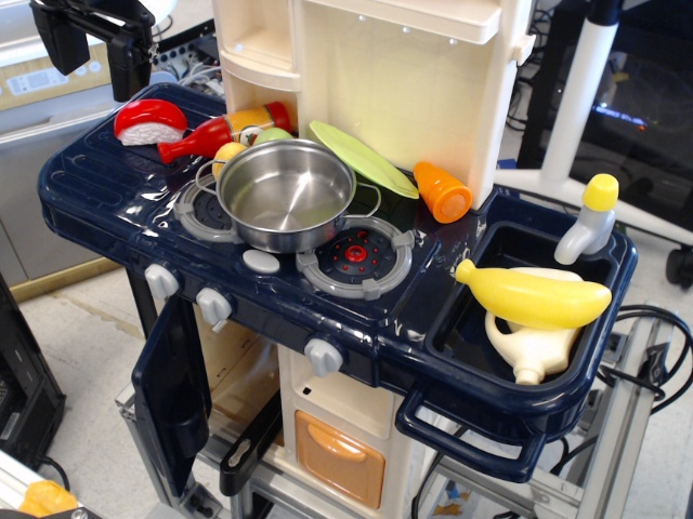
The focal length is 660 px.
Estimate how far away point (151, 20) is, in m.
0.407
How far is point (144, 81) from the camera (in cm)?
46.1
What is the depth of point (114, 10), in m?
0.408
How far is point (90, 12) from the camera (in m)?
0.434
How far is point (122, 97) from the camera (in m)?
0.449
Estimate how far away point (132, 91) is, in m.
0.456
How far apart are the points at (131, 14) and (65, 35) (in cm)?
7.4
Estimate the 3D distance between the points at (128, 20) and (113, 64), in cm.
3.6
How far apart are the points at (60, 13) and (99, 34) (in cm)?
3.2
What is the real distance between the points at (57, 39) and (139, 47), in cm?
7.1
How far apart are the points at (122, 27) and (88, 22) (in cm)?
2.9
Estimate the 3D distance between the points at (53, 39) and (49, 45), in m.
0.008
